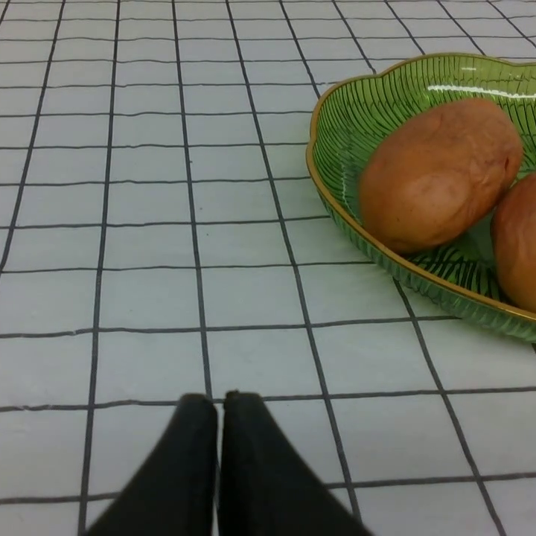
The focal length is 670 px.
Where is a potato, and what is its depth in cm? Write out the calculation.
Position in the image: (440, 172)
Edges: (399, 126), (476, 222)
Size in pixels = √((476 − 399)² + (222 − 126)²) = 123 px
True size ≈ 5.8 cm
Depth = focal length × true size / size in pixels = 670 × 5.8 / 123 = 31.6 cm
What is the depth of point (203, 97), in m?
0.46
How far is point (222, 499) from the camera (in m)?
0.11
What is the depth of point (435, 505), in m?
0.24
